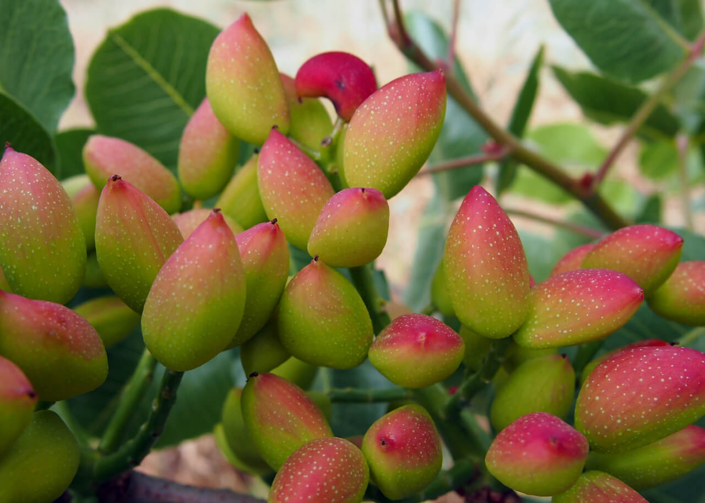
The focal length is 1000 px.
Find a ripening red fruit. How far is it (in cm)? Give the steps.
Position in the image: (486, 267)
Edge pixels: (473, 187), (497, 338)
Size in the image = √((497 - 473)² + (338 - 187)²) = 153 px
Actual size ≈ 2.2 cm
Distance from the camera = focal length · actual size / size in the image = 1000 · 2.2 / 153 = 14.4 cm
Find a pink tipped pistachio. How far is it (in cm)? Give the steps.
Position in the image: (195, 298)
Edge pixels: (171, 369), (222, 215)
Size in the image = √((222 - 171)² + (369 - 215)²) = 162 px
Actual size ≈ 2.3 cm
Distance from the camera = focal length · actual size / size in the image = 1000 · 2.3 / 162 = 14.2 cm
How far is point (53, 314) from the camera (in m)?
0.139
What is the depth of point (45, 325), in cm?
13.8
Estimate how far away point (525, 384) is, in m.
0.156
